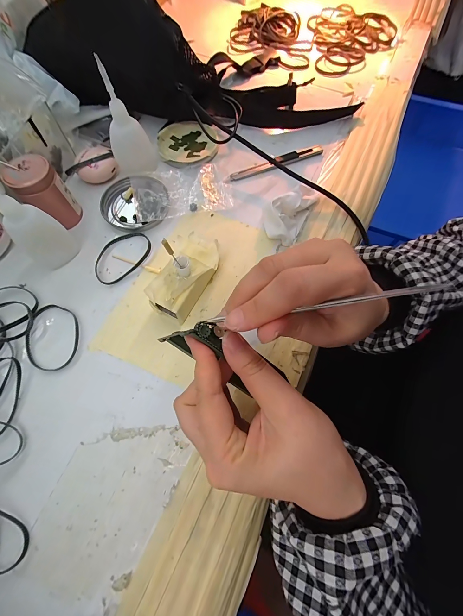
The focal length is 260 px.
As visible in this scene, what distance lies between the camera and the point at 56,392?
23.5 centimetres

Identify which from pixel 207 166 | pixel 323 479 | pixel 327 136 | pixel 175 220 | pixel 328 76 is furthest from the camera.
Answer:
pixel 328 76

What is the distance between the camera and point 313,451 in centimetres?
14.0

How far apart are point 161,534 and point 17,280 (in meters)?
0.279

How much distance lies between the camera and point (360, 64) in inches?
16.71

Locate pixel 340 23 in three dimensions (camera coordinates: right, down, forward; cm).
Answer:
(19.5, -50.9, 46.3)

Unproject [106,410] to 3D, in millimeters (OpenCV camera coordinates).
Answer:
(-111, 91, 230)

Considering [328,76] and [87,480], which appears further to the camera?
[328,76]

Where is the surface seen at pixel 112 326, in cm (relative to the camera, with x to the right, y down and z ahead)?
(-11.8, 1.8, 25.8)

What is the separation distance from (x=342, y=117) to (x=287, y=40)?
0.208m

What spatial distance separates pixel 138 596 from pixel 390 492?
18.7cm

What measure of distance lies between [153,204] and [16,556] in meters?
0.335

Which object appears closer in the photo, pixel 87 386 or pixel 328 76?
pixel 87 386

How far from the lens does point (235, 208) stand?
0.311 m

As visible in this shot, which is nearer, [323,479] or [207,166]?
[323,479]

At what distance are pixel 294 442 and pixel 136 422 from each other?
147mm

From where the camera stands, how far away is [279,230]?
27.8 centimetres

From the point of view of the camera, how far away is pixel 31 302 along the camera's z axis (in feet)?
0.869

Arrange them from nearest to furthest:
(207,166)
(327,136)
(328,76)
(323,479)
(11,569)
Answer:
(323,479)
(11,569)
(207,166)
(327,136)
(328,76)

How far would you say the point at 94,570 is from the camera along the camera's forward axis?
0.626 feet

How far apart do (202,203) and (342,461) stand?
281 mm

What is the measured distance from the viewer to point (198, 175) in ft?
1.060
